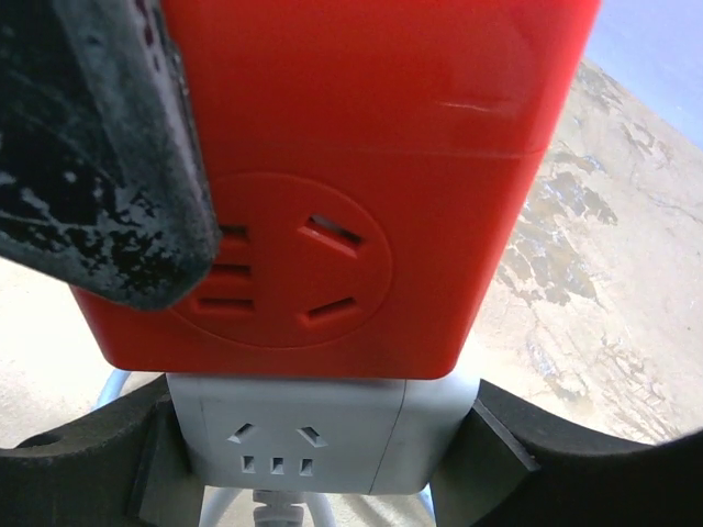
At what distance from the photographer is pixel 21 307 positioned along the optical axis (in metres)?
0.221

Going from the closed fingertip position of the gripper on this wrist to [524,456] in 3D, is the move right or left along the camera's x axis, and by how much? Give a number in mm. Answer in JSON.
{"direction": "right", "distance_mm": 36}

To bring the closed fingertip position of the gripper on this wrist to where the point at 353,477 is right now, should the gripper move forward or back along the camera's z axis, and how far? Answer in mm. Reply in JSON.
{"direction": "back", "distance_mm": 43}

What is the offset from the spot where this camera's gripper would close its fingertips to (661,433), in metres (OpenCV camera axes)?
(0.206, 0.079, 0.160)

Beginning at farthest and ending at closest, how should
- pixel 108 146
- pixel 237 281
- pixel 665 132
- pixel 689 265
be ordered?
pixel 665 132 > pixel 689 265 > pixel 237 281 > pixel 108 146

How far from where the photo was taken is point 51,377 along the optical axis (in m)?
0.212

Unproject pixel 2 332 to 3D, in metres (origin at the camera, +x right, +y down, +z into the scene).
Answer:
(-0.165, 0.032, 0.214)

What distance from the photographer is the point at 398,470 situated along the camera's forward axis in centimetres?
10.2

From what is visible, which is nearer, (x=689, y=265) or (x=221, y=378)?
(x=221, y=378)

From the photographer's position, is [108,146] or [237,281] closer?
[108,146]

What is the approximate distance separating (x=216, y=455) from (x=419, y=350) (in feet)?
0.177

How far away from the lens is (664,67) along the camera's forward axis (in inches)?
20.13

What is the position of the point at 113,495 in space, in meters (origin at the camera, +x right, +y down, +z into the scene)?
(-0.036, 0.035, 0.069)

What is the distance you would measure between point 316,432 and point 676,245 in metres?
0.417

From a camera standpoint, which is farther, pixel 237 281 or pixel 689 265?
pixel 689 265

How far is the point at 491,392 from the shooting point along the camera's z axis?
0.101m

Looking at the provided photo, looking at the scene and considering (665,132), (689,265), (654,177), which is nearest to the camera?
(689,265)

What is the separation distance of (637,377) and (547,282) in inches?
3.28

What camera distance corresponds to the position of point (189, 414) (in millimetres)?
87

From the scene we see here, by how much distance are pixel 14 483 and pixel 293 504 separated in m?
0.093

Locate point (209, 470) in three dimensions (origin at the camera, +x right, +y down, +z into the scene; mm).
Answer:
(-31, 45, 102)

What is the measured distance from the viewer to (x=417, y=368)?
74mm

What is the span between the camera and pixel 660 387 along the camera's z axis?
1.070 feet

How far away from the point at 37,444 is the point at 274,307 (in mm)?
45

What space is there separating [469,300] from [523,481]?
0.093 ft

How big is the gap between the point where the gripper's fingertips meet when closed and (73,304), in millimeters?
154

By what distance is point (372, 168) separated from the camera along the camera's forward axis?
0.050 meters
